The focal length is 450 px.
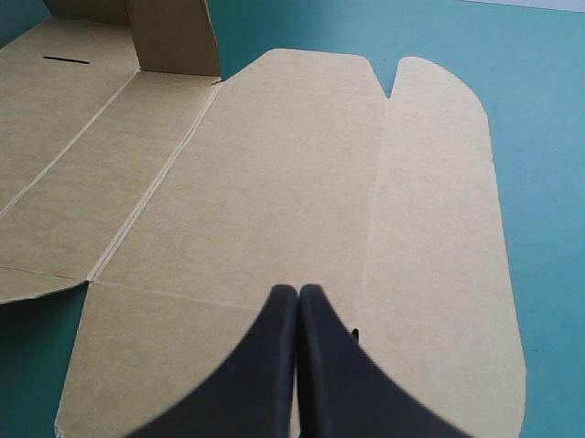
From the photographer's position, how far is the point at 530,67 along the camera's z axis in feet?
1.726

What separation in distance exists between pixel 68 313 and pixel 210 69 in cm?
30.5

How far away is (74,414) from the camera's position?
10.10 inches

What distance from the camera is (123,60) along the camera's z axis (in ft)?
1.723

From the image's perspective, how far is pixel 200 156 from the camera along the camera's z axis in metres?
0.409

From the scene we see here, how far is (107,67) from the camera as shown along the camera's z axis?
1.690ft

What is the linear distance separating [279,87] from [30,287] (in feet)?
1.018

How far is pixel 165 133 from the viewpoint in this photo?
432 mm

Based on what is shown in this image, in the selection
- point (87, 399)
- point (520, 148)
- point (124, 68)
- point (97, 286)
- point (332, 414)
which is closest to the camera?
point (332, 414)

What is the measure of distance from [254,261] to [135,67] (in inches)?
12.47

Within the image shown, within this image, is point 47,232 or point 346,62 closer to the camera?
point 47,232

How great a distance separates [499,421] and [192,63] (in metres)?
0.431

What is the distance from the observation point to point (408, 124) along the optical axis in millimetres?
446

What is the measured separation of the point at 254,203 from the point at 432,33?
38.2 cm

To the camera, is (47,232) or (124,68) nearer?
(47,232)

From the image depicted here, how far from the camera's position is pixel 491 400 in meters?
0.265

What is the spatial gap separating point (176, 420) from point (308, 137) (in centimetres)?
38.4

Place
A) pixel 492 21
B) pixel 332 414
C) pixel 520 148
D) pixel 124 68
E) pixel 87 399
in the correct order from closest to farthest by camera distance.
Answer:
1. pixel 332 414
2. pixel 87 399
3. pixel 520 148
4. pixel 124 68
5. pixel 492 21

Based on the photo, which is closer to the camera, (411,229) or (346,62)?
(411,229)

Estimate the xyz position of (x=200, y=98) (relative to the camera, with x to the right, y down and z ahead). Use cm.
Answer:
(-9.8, -12.8, 47.4)

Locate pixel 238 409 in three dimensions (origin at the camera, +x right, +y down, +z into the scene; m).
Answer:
(-0.008, 0.027, 0.067)

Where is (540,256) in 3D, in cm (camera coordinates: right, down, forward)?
(18.2, 2.7, 33.6)

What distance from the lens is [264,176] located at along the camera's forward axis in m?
0.392
